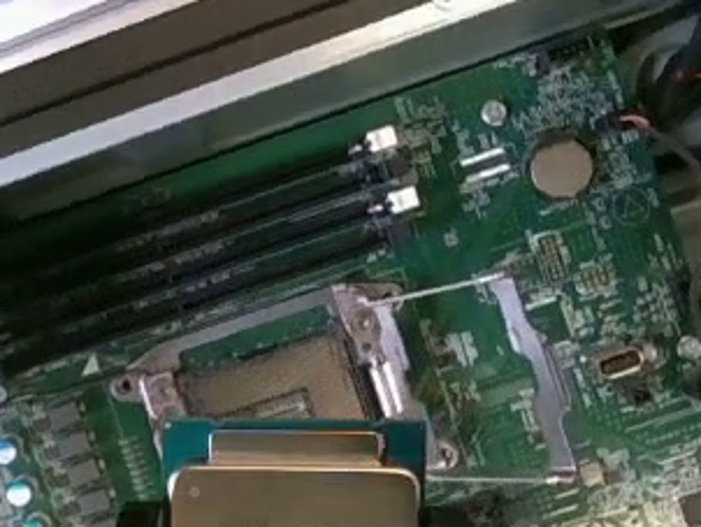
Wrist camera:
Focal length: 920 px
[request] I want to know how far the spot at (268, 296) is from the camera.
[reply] 0.305 m
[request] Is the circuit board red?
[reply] No, the circuit board is green.
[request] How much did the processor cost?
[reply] The photo can't show what the processor cost.
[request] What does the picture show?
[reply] A processor is held near an open socket on a green circuit board, with long dark memory slots and a round coin battery nearby.
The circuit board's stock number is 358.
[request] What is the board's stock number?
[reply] It is 358.
